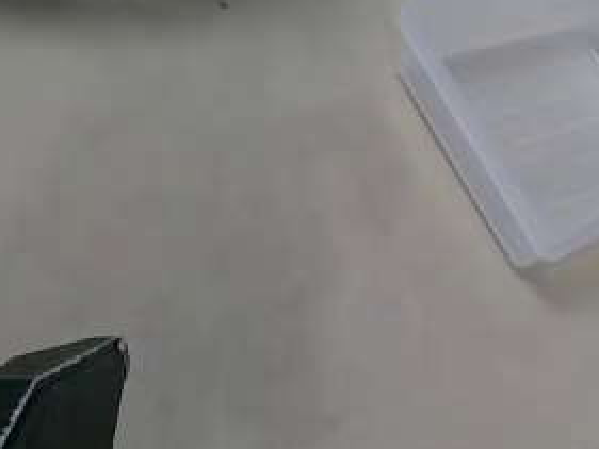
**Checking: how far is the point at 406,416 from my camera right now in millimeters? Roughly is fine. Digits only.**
246

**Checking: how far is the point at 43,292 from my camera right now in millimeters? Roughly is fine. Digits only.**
233

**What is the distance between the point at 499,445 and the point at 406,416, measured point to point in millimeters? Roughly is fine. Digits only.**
31

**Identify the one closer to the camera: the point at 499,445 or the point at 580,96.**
point at 499,445

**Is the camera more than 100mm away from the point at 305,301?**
Yes.

